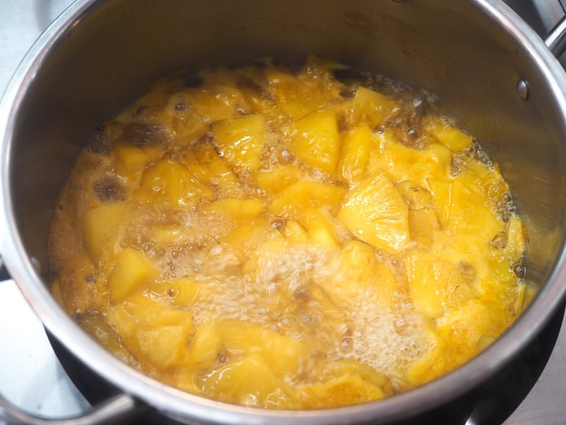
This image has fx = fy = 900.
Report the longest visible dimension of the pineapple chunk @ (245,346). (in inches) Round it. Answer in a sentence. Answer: Taking its longest dimension, the pineapple chunk @ (245,346) measures about 2 inches.
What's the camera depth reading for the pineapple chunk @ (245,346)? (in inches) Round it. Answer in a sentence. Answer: The pineapple chunk @ (245,346) is at a depth of 14 inches.
